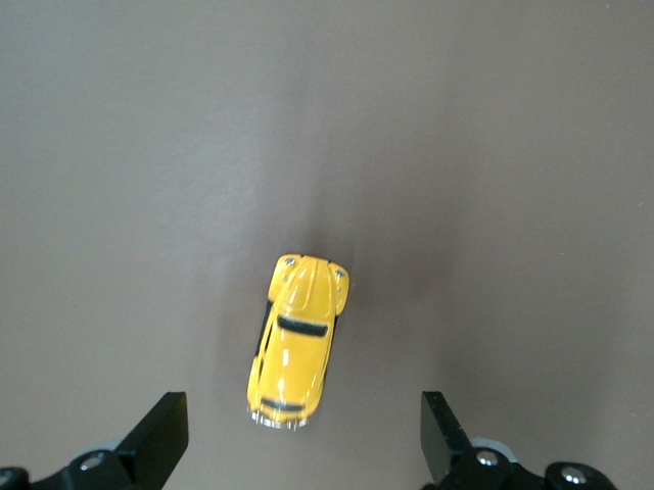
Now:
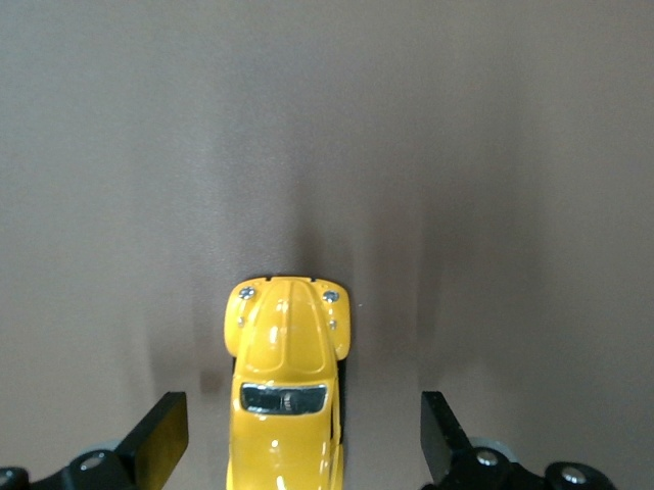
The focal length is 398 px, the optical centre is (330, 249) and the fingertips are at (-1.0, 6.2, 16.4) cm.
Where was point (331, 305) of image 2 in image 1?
[339, 279]
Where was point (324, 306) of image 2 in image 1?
[334, 279]
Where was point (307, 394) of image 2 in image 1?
[316, 327]
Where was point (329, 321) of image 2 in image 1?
[336, 288]
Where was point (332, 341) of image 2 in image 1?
[336, 300]
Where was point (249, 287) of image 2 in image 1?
[291, 258]
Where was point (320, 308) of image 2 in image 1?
[332, 280]
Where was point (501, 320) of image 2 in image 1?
[438, 307]
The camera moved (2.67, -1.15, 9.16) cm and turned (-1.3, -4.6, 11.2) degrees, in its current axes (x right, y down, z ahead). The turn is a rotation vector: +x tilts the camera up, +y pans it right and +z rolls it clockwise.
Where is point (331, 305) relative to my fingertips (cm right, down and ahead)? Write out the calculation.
Match in image 1: (339, 279)
Lens distortion: small
With the camera's turn undone = (339, 279) rotated by (1.3, 4.6, -11.2) degrees = (376, 265)
Shift in x = 376 - 331 = 45 px
Pixels from centre = 376 - 330 = 46 px
Depth = (focal length * move right - pixels from centre * move ahead) / shift = (398 * 2.67 - 46 * 9.16) / 45 = (1062.66 - 421.36) / 45 = 641.3 / 45 = 14.3 cm
Right of the camera = (x - centre x) * depth / focal length = (331 - 330) * 14.3 / 398 = 0.0 cm
Down from the camera = (y - centre y) * depth / focal length = (305 - 249) * 14.3 / 398 = 2.0 cm
Offset = (right, down, depth) - fingertips = (0.0, 2.0, 14.3) - (-1.0, 6.2, 16.4) = (1.0, -4.2, -2.1) cm
Between the fingers? no
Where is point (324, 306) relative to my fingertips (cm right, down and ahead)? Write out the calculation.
Match in image 1: (334, 279)
Lens distortion: small
With the camera's turn undone = (334, 279) rotated by (1.3, 4.6, -11.2) degrees = (371, 266)
Shift in x = 371 - 324 = 47 px
Pixels from centre = 371 - 330 = 41 px
Depth = (focal length * move right - pixels from centre * move ahead) / shift = (398 * 2.67 - 41 * 9.16) / 47 = (1062.66 - 375.56) / 47 = 687.1 / 47 = 14.6 cm
Right of the camera = (x - centre x) * depth / focal length = (324 - 330) * 14.6 / 398 = -0.2 cm
Down from the camera = (y - centre y) * depth / focal length = (306 - 249) * 14.6 / 398 = 2.1 cm
Offset = (right, down, depth) - fingertips = (-0.2, 2.1, 14.6) - (-1.0, 6.2, 16.4) = (0.8, -4.1, -1.8) cm
Between the fingers? no
